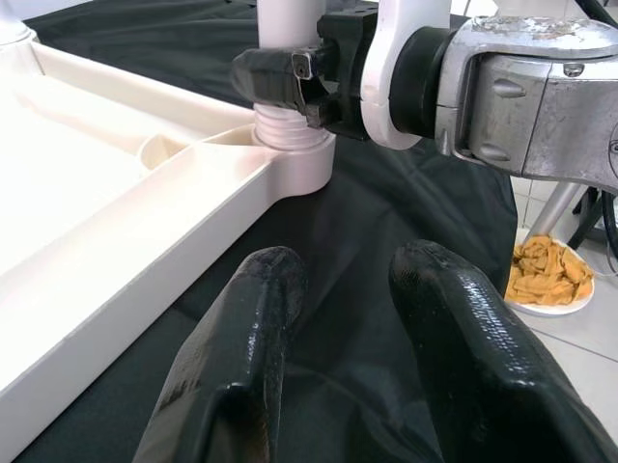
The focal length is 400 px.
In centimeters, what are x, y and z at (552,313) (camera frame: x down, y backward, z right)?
(20.6, -92.4, 56.0)

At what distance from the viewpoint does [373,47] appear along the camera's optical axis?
0.515 feet

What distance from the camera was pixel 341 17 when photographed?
166 millimetres

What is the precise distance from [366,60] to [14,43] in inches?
13.21

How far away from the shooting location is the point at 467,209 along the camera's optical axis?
10.76 inches

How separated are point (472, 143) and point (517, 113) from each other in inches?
0.83

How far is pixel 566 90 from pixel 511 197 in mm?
177

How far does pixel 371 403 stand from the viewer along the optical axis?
0.176 m

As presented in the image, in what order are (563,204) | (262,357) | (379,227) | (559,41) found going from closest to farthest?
(262,357), (559,41), (379,227), (563,204)

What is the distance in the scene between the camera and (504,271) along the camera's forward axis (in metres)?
0.241

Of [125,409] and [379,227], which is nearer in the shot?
[125,409]

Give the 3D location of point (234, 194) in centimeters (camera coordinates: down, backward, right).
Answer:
(-1.8, -21.0, -4.4)

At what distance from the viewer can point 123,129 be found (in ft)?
0.954

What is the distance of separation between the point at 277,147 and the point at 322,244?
0.066m

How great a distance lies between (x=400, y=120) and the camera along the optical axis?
0.166 meters

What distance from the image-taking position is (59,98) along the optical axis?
0.325m

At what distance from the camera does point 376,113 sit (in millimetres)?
165

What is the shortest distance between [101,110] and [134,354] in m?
0.218

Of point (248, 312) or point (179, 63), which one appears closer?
point (248, 312)

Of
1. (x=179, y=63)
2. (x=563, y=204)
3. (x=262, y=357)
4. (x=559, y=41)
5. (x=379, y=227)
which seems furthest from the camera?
(x=563, y=204)

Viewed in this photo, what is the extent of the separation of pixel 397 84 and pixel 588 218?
1.078 m

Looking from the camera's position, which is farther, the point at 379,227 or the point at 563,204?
the point at 563,204

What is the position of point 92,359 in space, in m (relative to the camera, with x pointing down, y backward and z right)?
(0.056, -0.165, -0.095)
